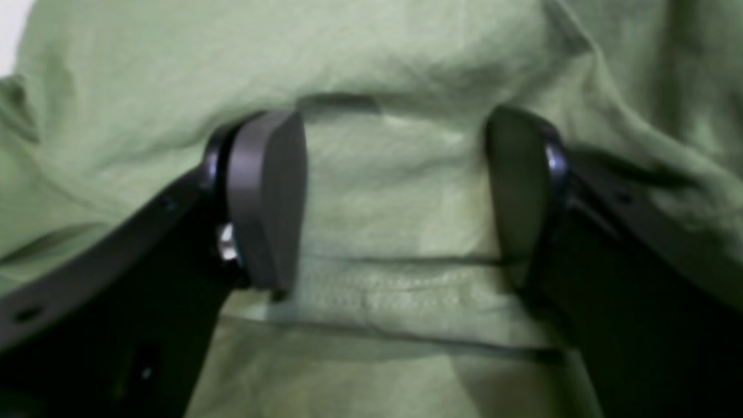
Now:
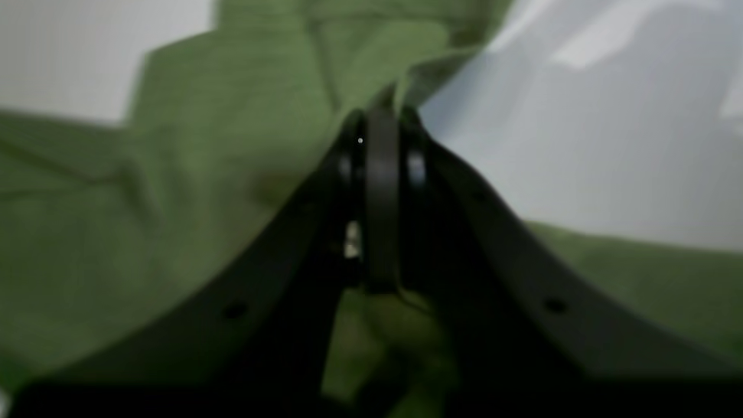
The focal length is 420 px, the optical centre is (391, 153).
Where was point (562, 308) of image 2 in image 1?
on the gripper
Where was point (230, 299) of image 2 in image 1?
on the gripper
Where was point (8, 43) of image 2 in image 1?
out of view
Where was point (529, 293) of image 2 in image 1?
on the gripper
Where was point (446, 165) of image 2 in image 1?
on the gripper
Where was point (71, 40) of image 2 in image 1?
out of view
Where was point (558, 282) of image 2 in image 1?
on the gripper
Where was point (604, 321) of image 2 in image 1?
on the gripper
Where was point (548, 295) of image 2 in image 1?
on the gripper
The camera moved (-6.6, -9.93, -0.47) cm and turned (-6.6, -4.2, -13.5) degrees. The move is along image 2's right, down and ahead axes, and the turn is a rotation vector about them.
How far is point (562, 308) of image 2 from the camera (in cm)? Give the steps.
In image 1: it moves with the camera, so can't triangulate
Depth ≈ 5.7 cm
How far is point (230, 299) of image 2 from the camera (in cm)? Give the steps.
In image 1: it moves with the camera, so can't triangulate
Depth ≈ 6.0 cm
